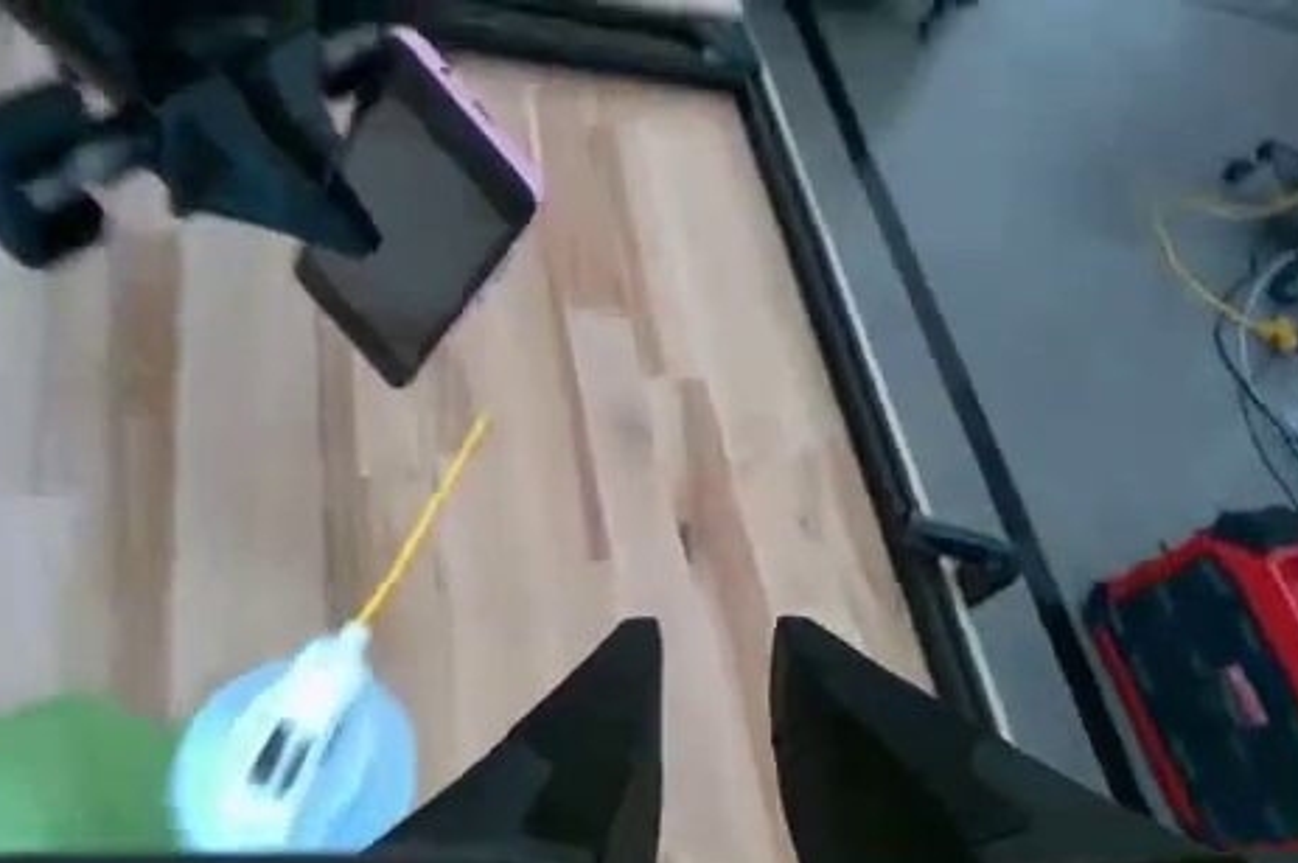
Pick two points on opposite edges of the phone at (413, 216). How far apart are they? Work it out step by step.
Physical span: about 7.6 cm
Opposite edges: (339, 159), (488, 273)
Span in pixels = sqrt((488 - 339)^2 + (273 - 159)^2) = 188 px
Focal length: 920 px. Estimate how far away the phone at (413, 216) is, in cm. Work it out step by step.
Depth = focal length * physical span / span in pixels = 920 * 7.6 / 188 = 37.2 cm
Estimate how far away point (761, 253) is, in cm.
68.4
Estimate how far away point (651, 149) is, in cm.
70.2
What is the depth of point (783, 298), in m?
0.667
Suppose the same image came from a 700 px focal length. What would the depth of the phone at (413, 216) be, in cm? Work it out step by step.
Depth = focal length * physical span / span in pixels = 700 * 7.6 / 188 = 28.3 cm
